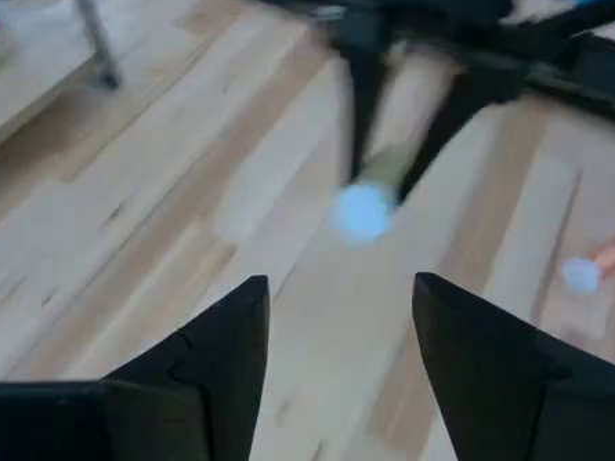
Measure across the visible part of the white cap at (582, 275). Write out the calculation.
Physical size ≈ 3.1 cm
Edge pixels: (561, 275), (600, 275)
Size in the image = 600 - 561 = 39 px
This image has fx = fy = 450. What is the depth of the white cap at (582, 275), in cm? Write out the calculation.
Distance from the camera = focal length * physical size / size in the image = 450 * 3.1 / 39 = 35.8 cm
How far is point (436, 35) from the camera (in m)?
0.204
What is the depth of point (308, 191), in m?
0.379
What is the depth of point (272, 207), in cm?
36.9
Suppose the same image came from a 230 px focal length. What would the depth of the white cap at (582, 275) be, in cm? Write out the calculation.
Distance from the camera = focal length * physical size / size in the image = 230 * 3.1 / 39 = 18.3 cm
